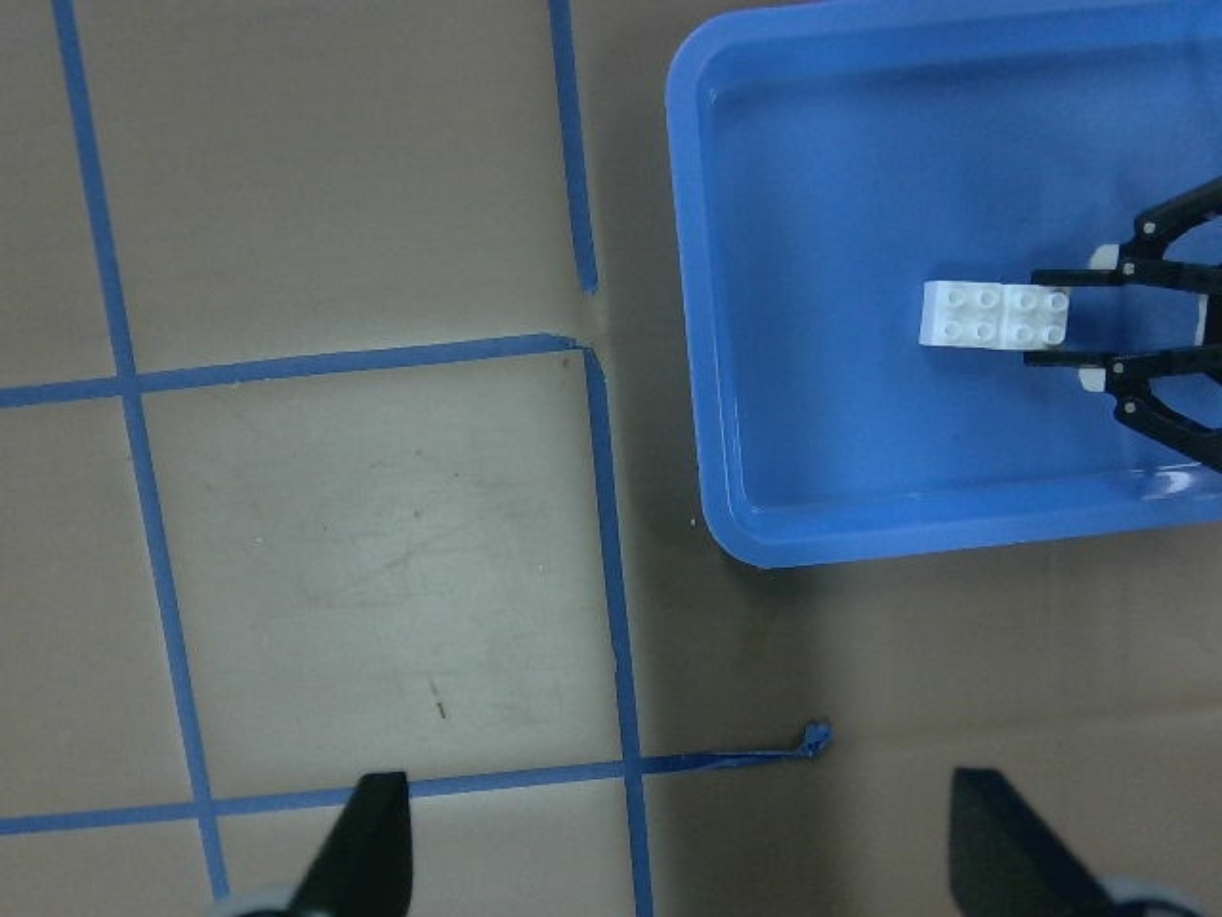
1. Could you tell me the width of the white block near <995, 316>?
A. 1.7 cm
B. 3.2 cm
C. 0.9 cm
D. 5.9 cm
B
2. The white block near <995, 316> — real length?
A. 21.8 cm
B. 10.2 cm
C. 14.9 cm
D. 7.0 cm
D
